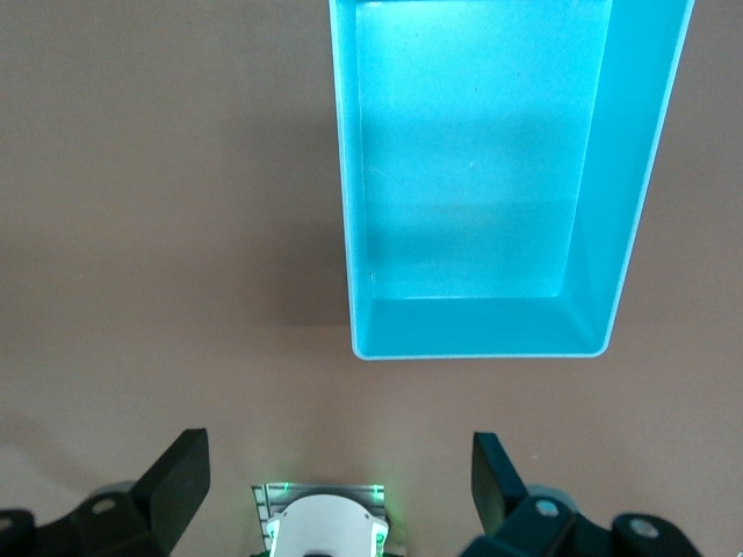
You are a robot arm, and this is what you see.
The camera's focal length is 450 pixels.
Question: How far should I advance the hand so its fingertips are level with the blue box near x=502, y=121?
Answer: 28 centimetres or so.

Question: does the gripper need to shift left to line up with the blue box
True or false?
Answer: False

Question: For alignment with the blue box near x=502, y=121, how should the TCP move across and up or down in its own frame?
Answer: It's 13 centimetres right and 18 centimetres up.

